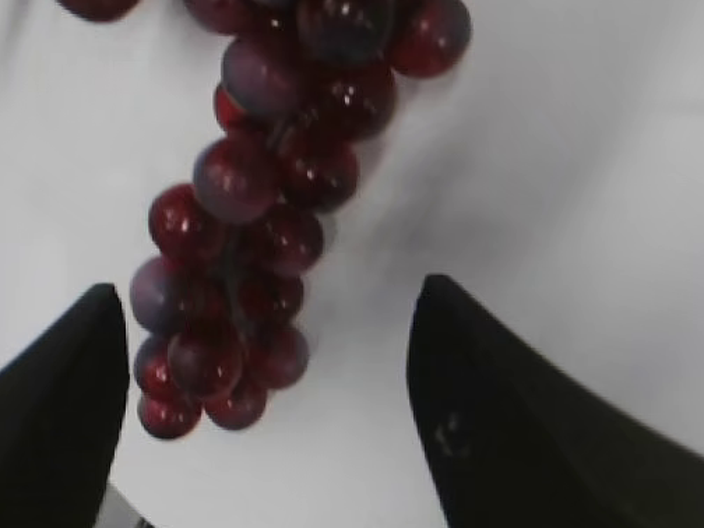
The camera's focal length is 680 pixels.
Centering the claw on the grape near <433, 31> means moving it 1 in right and 2 in up.
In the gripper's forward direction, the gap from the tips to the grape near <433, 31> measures 1 in.
